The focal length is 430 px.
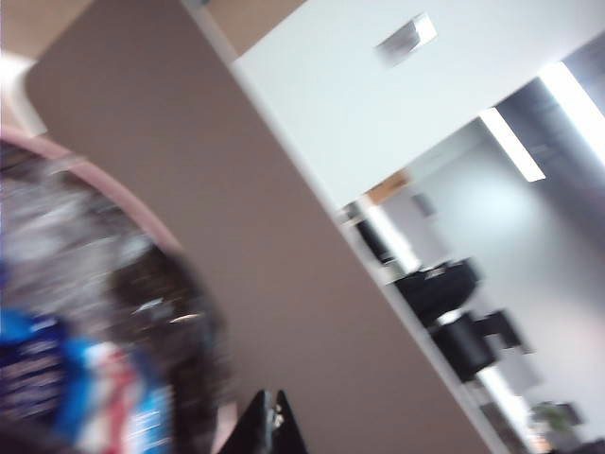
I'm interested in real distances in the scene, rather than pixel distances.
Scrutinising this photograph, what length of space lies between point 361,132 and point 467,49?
56.9 cm

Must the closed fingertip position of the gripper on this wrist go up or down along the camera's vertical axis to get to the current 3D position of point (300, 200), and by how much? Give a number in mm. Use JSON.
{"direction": "up", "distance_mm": 71}

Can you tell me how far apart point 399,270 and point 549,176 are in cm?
277.8

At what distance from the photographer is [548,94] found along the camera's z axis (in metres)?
4.498

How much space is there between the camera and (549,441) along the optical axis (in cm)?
376.4

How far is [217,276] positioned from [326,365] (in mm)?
198

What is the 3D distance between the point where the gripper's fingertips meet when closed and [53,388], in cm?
17.6

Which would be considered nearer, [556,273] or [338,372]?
[338,372]

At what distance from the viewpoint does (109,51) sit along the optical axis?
62.7cm

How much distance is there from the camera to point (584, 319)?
15.732 ft

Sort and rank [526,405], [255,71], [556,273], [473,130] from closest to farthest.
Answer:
[255,71], [526,405], [556,273], [473,130]

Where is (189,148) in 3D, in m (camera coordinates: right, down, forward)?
(-0.167, -0.108, 0.608)

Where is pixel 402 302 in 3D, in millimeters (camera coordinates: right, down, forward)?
(591, 479, 2697)

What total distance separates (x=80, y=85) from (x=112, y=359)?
21.59 inches

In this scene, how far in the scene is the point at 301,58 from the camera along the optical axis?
1782 millimetres

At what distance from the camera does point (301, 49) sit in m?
1.760

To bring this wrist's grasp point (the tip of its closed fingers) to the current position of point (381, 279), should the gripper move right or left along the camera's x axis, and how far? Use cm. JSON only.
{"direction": "right", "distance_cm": 10.6}

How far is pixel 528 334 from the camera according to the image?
4943 mm

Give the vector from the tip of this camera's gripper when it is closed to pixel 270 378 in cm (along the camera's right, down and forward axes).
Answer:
(-4.4, 18.2, 52.1)

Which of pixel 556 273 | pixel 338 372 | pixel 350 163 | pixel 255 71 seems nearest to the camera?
pixel 338 372

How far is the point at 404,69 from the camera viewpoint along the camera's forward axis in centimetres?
188.4

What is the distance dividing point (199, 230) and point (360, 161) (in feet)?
5.292

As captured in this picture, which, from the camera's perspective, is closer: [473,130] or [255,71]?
[255,71]

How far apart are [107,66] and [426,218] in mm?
3817

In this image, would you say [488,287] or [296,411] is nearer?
[296,411]

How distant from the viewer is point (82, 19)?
0.635 metres

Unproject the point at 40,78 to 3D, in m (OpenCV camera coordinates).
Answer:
(-0.416, -0.229, 0.669)
